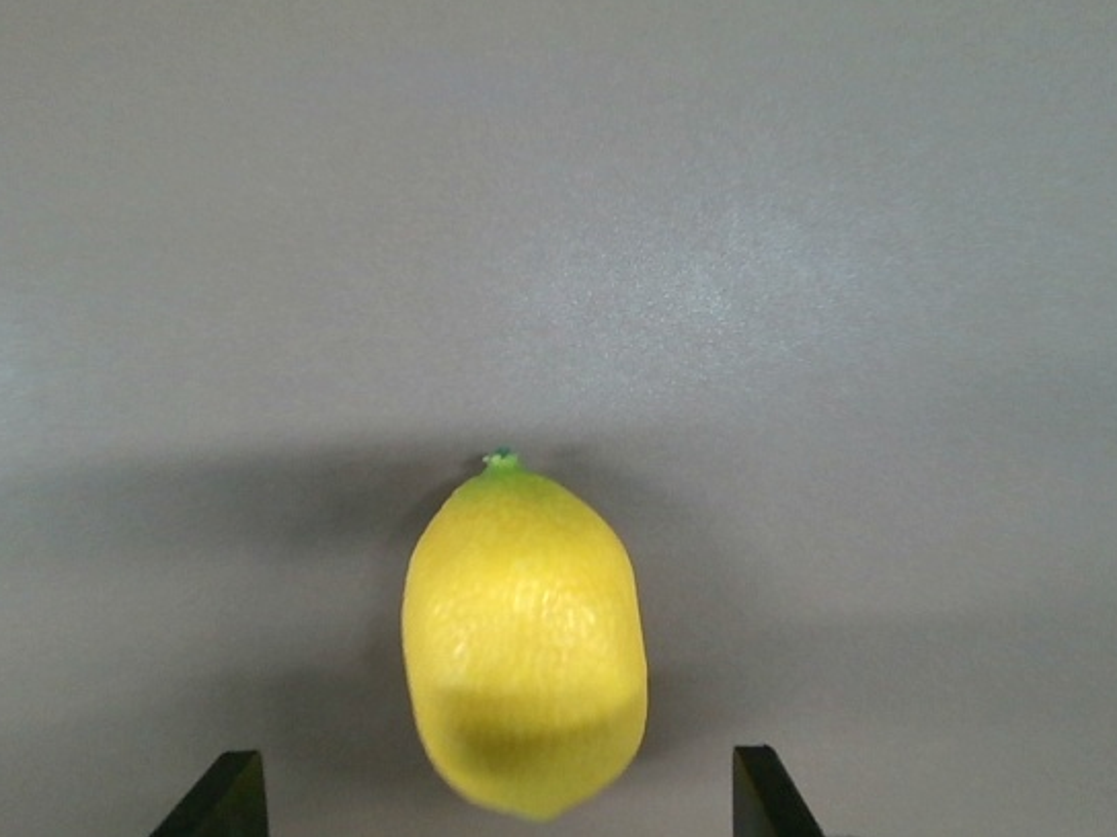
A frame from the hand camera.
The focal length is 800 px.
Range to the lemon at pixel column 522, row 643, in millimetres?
169 millimetres.
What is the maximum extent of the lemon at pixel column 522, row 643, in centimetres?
9.1 centimetres.
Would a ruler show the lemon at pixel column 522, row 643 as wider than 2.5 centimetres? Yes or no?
Yes.
